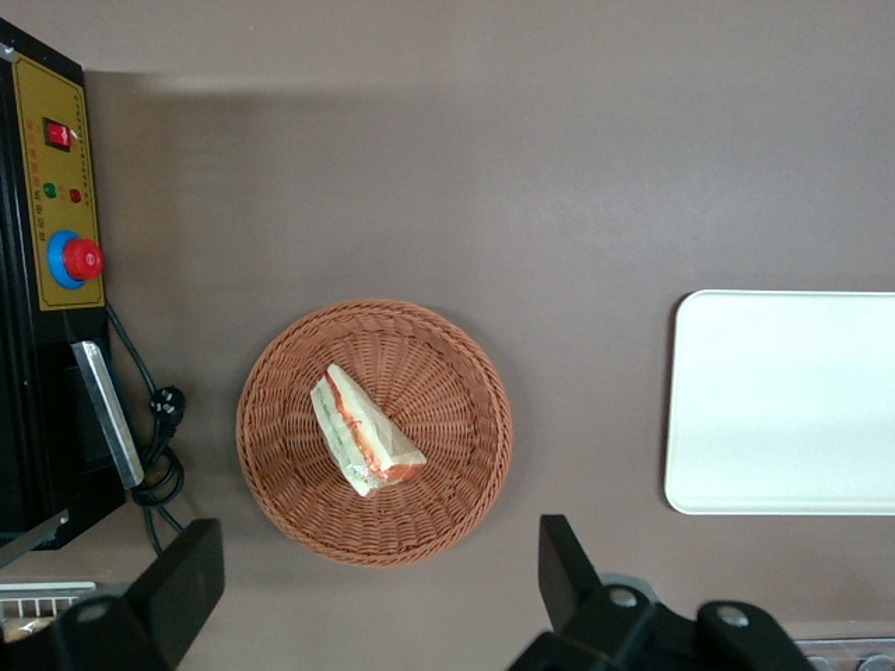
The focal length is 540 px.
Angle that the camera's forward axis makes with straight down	6°
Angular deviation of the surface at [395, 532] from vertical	40°
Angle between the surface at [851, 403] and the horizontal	0°
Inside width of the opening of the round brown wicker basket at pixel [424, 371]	275 mm
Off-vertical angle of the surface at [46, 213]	4°
